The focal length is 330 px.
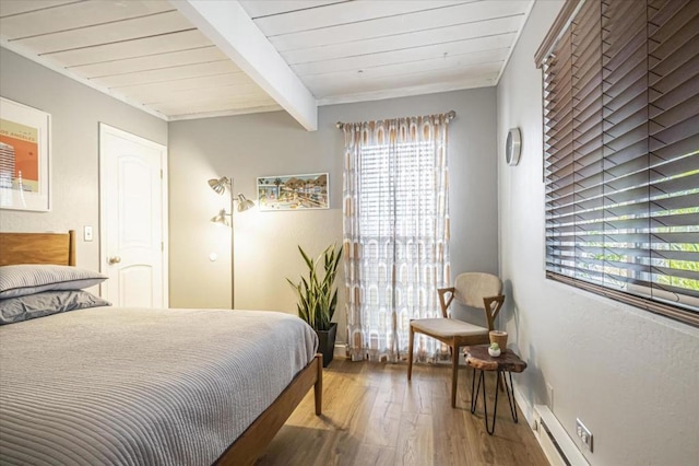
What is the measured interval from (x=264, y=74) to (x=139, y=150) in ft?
5.92

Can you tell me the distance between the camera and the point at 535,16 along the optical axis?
6.18 feet

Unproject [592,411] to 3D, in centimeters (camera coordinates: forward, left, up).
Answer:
(129, -94, -69)

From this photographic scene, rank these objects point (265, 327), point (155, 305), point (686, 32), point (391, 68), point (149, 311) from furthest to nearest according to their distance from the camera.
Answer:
point (155, 305) > point (391, 68) > point (149, 311) > point (265, 327) > point (686, 32)

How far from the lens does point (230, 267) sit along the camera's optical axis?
134 inches

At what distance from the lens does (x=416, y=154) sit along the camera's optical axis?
2.98 metres

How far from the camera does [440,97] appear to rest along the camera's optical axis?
300cm

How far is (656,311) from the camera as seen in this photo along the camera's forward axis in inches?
36.4

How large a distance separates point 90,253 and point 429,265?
2.86m

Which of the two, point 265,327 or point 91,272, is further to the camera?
point 91,272

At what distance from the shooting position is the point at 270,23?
2.06 metres

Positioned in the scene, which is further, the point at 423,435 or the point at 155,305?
the point at 155,305

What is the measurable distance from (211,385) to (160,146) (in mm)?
3137

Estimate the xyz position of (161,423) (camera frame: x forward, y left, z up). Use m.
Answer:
(0.91, 0.51, -0.52)

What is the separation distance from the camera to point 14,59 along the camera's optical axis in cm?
227

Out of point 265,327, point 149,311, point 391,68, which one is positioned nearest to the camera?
point 265,327

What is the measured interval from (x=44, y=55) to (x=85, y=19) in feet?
2.33

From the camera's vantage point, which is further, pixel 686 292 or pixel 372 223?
pixel 372 223

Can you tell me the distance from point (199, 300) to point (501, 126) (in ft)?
10.9

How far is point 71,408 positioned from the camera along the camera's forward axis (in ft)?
2.78

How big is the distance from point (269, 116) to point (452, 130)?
1794 millimetres

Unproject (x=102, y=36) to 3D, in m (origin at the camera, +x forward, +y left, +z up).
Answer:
(2.18, 1.61, 1.28)

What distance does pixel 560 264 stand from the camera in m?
1.63
